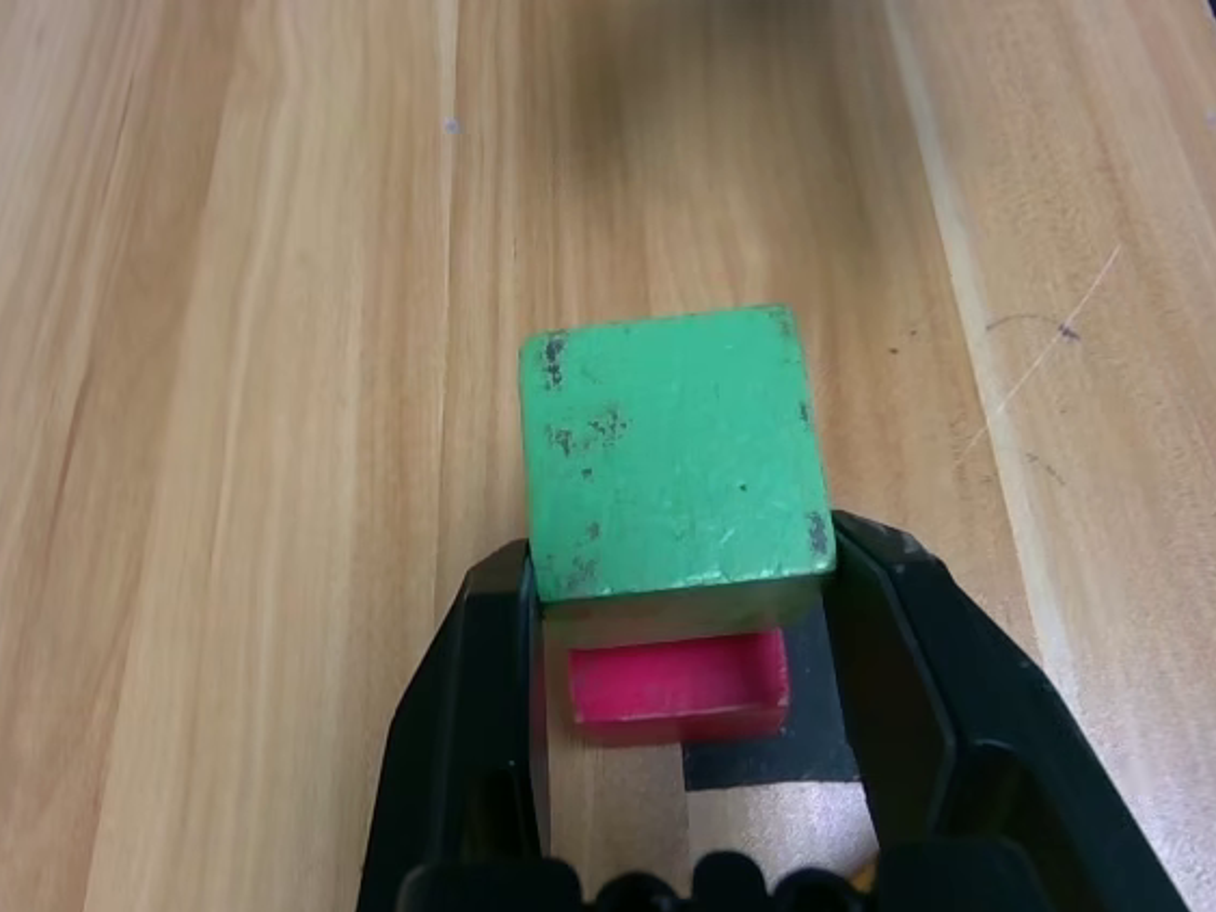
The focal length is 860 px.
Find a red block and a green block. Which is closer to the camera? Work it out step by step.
Red block: pixel (709, 690), depth ≈ 15.4 cm
Green block: pixel (681, 517), depth ≈ 11.6 cm
Depths: 11.6 < 15.4
Closer to the camera: green block
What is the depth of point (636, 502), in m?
0.118
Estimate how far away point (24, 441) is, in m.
0.240
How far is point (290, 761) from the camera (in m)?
0.197
